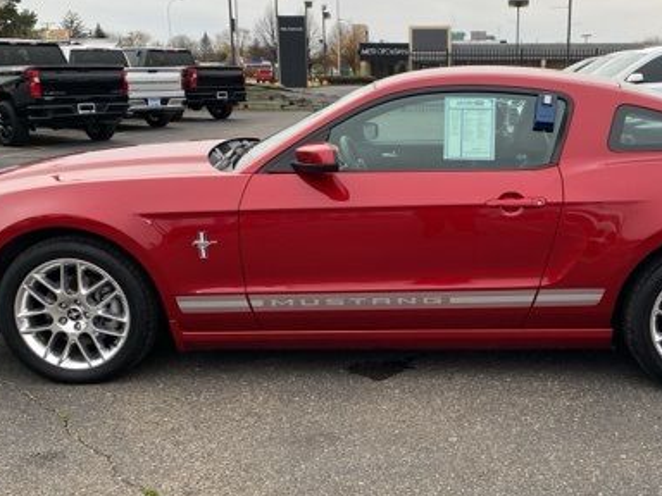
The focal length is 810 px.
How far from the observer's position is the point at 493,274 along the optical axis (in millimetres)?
3662

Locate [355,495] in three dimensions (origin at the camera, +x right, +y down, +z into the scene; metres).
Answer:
(0.09, 0.90, 2.92)

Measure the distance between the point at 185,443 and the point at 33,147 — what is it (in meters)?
13.6

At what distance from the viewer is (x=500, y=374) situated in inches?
156

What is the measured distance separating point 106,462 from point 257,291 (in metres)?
1.00

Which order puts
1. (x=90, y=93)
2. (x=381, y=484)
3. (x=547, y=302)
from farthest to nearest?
(x=90, y=93) → (x=547, y=302) → (x=381, y=484)

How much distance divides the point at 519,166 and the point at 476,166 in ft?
0.65

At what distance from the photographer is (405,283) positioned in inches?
146

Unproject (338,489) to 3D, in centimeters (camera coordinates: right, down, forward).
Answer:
(3, 89, 296)

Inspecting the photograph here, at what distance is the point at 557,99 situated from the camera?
12.2ft

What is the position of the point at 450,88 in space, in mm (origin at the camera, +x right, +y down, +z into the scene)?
(569, -755, 3796)

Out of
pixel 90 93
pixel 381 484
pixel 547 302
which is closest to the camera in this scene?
pixel 381 484

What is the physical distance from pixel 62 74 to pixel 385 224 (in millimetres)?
12607

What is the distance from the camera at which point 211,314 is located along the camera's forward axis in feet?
12.7

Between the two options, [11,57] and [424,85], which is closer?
[424,85]

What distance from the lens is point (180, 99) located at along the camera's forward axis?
1988 centimetres

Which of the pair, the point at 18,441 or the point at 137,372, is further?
the point at 137,372

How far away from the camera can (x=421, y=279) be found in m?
3.70

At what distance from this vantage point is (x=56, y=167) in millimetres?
4398

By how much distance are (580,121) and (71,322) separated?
259 centimetres

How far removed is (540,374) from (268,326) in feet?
4.48

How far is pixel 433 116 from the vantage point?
382 centimetres
